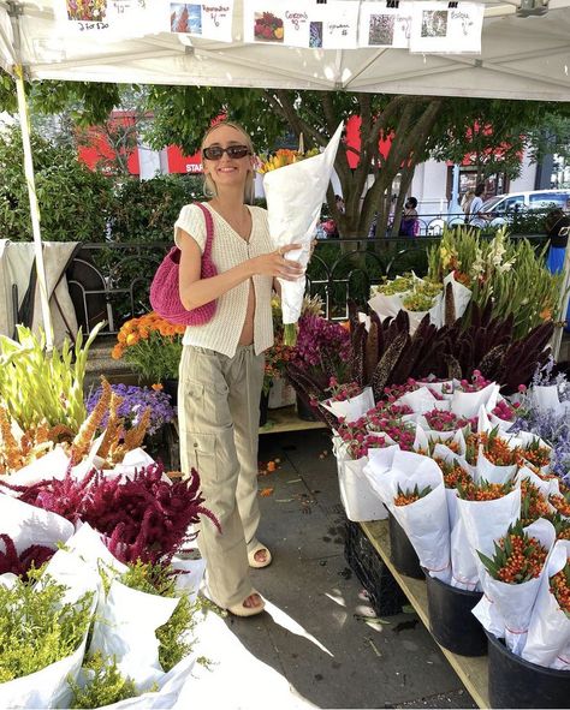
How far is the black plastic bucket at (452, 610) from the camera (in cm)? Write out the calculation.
Endpoints: (427, 574), (485, 654)
Actual span: about 29.2 cm
Span in pixels = sqrt((485 - 427)^2 + (654 - 574)^2) = 99 px
Focal length: about 590 px
Depth = focal length * actual span / span in pixels = 590 * 29.2 / 99 = 174.0 cm
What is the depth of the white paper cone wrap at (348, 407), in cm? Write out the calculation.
Endpoints: (322, 406), (372, 390)
Actual span: about 21.5 cm
Span in pixels = sqrt((372 - 322)^2 + (406 - 390)^2) = 52 px
Depth = focal length * actual span / span in pixels = 590 * 21.5 / 52 = 243.9 cm
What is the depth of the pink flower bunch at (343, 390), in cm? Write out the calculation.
Endpoints: (328, 389), (362, 389)
Actual span: about 14.4 cm
Span in pixels = 362 - 328 = 34 px
Depth = focal length * actual span / span in pixels = 590 * 14.4 / 34 = 249.9 cm
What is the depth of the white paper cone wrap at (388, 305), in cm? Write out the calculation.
Endpoints: (368, 304), (402, 305)
Actual span: about 20.7 cm
Span in pixels = sqrt((402 - 368)^2 + (305 - 304)^2) = 34 px
Depth = focal length * actual span / span in pixels = 590 * 20.7 / 34 = 359.2 cm
